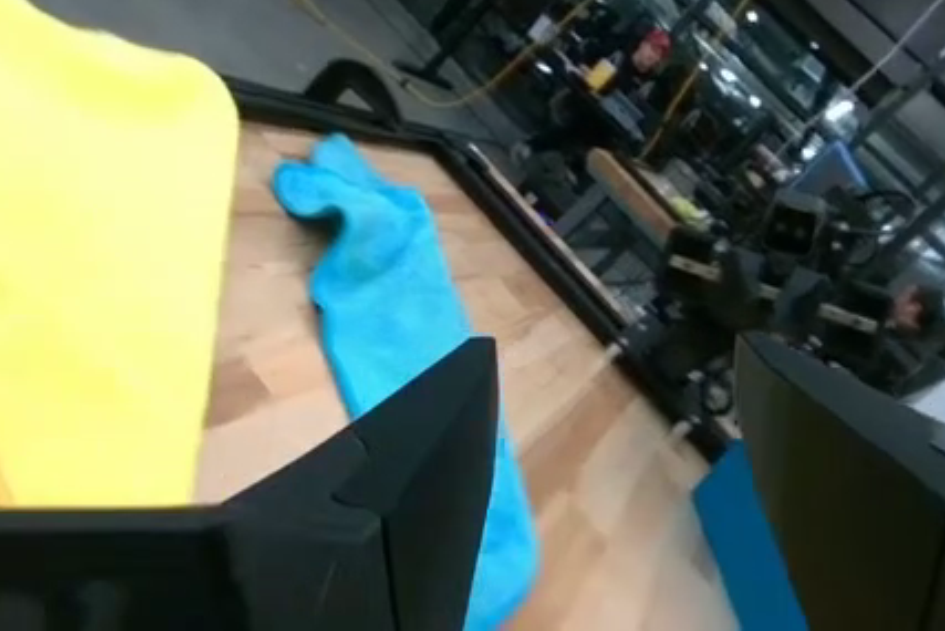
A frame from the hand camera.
Question: The light blue towel at column 395, row 326 is fixed in place; which horizontal direction should the yellow towel at column 36, row 136 be shifted to reach it?
Answer: Right

Question: On screen, must the yellow towel at column 36, row 136 move down or up to reach the light blue towel at column 395, row 326?
Answer: Down

